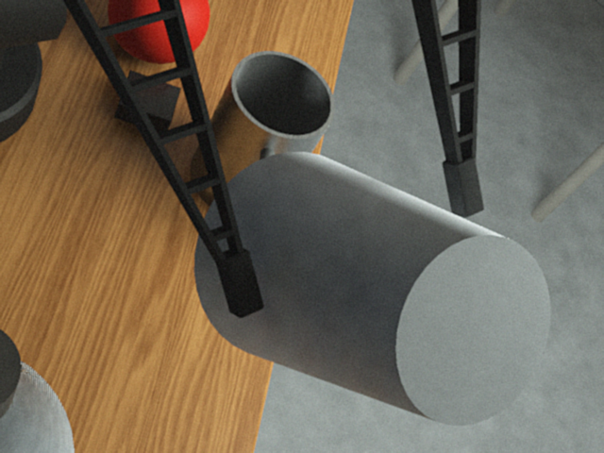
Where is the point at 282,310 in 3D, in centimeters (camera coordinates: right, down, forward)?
(-0.6, 2.7, 32.5)

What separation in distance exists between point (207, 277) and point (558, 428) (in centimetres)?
142.1

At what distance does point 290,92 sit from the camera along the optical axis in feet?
2.364

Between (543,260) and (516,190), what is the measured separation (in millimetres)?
157

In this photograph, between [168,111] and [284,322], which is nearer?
[284,322]

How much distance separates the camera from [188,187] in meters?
0.299

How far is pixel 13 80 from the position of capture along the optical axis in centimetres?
68.6

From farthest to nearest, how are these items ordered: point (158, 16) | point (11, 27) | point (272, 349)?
point (11, 27) > point (272, 349) > point (158, 16)

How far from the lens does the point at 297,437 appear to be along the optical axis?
4.873ft

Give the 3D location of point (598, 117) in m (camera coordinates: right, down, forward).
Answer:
(0.638, -0.234, 2.132)

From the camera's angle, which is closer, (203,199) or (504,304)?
(504,304)

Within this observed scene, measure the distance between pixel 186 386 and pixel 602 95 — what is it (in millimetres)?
1736

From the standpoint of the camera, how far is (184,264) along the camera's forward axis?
70.0 centimetres

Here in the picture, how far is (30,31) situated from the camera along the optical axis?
2.056 ft

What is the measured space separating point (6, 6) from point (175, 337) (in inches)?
9.37

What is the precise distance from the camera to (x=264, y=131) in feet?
2.142

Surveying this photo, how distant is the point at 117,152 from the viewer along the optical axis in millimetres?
729
